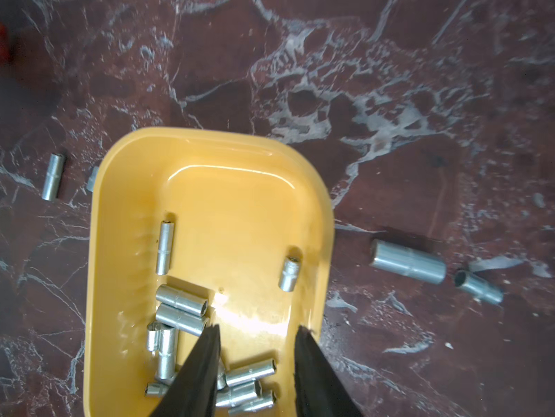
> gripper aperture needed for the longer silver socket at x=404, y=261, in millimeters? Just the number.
19
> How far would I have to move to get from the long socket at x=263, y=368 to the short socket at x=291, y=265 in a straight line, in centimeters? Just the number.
9.1
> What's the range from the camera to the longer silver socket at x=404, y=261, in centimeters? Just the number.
16.9
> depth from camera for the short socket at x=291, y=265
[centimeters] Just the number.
19.0
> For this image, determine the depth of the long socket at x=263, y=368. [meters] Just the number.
0.204
